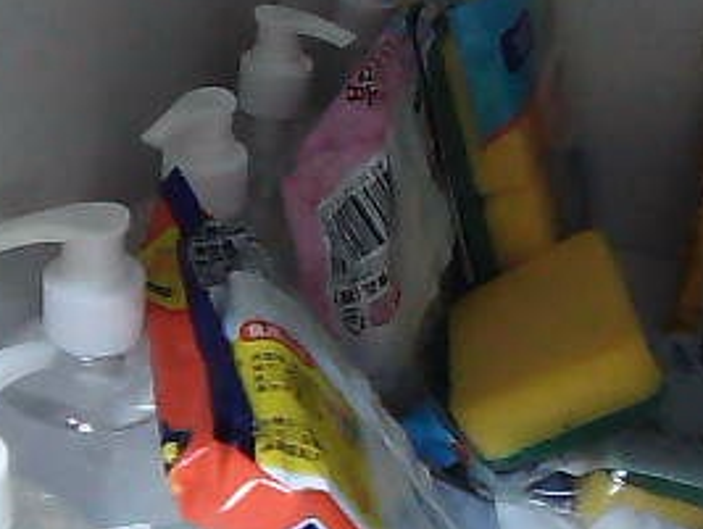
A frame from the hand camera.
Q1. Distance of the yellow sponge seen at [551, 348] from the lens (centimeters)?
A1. It's roughly 43.6 centimetres from the lens.

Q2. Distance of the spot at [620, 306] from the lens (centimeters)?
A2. It's roughly 44.0 centimetres from the lens.

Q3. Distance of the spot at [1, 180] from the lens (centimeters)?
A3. It's roughly 35.7 centimetres from the lens.

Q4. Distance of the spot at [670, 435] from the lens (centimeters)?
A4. It's roughly 42.9 centimetres from the lens.

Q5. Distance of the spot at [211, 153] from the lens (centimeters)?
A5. It's roughly 39.5 centimetres from the lens.

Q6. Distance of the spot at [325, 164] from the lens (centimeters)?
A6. It's roughly 42.2 centimetres from the lens.

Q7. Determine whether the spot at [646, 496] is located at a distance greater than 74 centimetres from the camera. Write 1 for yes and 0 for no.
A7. 0

